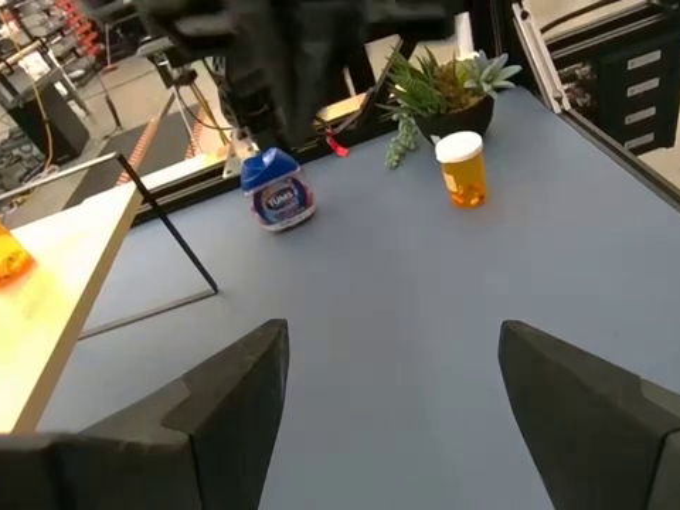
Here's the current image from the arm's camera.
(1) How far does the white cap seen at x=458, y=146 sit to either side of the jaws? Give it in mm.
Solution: Best guess: 91 mm right.
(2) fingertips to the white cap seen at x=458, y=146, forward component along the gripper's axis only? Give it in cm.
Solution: 36.4 cm or so.
